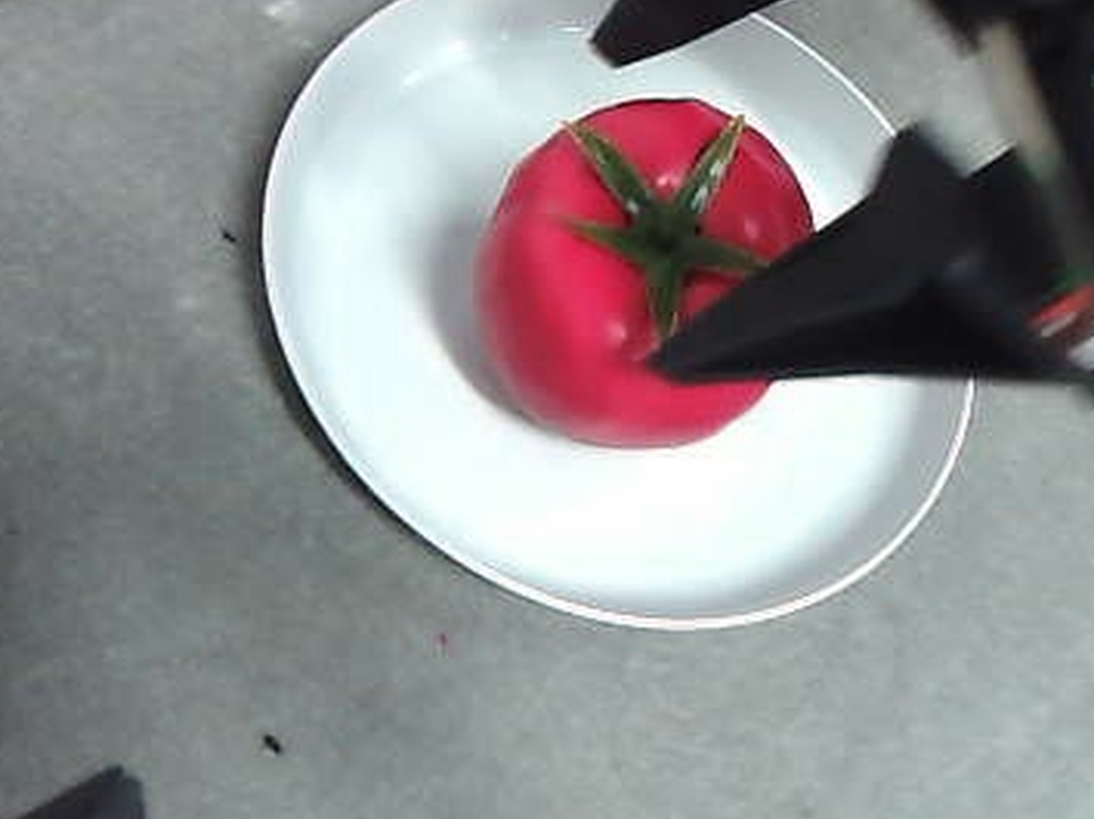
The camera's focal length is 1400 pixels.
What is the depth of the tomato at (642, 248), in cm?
32.3
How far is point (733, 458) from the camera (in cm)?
36.1
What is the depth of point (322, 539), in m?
0.321
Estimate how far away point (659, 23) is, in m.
0.288
